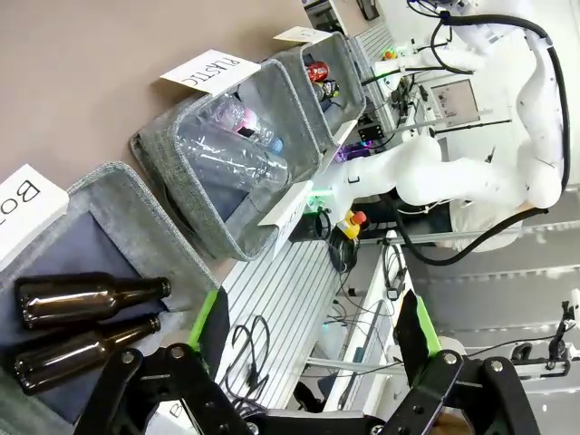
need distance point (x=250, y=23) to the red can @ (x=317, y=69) Best guess: 0.211 meters.
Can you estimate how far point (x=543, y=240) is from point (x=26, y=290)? Approximately 3.000 meters.
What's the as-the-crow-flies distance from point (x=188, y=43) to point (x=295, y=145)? I'd say 0.277 meters.
